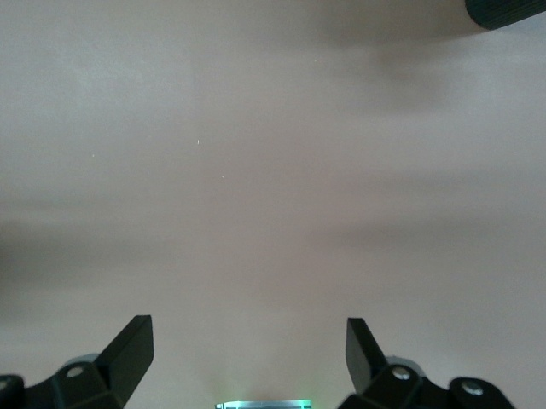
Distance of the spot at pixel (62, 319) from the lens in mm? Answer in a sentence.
The spot at pixel (62, 319) sits about 612 millimeters away.
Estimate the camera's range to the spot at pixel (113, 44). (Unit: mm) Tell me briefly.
Roughly 485 millimeters.
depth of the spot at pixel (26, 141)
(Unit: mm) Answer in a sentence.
I'd estimate 523 millimeters.
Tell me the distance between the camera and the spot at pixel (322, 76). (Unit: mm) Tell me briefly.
Maybe 497 millimeters.
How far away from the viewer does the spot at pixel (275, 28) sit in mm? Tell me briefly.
Close to 479 millimeters.
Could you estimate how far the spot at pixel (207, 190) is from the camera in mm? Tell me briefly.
Estimated at 545 millimeters.
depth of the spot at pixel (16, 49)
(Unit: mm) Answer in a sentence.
The depth is 487 millimeters.
